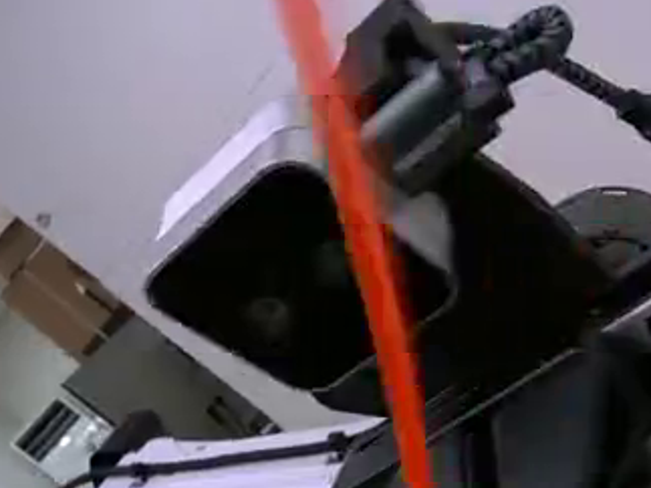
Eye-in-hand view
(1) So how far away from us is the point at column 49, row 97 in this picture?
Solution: 86.9 centimeters, roughly.
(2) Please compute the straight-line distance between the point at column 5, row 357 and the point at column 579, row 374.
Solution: 554.6 centimeters or so.
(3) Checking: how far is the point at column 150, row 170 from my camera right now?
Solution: Close to 87.0 centimeters.
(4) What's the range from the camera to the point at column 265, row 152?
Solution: It's roughly 12.5 centimeters from the lens.
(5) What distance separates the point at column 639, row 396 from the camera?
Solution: The depth is 12.6 centimeters.
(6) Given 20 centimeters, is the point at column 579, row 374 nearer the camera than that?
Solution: Yep
